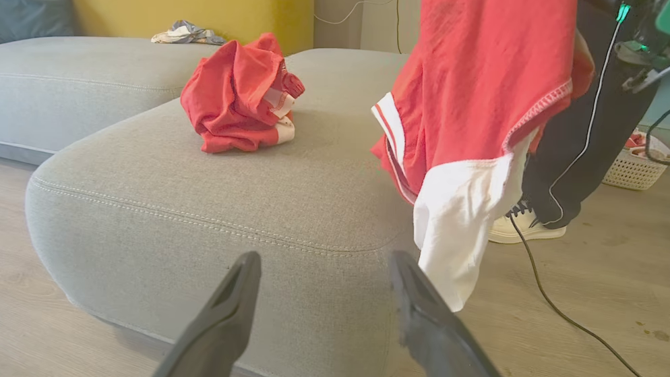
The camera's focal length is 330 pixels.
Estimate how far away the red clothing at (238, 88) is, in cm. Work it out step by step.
Actual span ≈ 12.3 cm
Edge pixels: (220, 47), (264, 145)
Span in pixels = √((264 - 220)² + (145 - 47)²) = 107 px
Distance from the camera = focal length · actual span / span in pixels = 330 · 12.3 / 107 = 37.9 cm
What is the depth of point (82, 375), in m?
0.555
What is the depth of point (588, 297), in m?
0.757
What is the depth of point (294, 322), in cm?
36.4
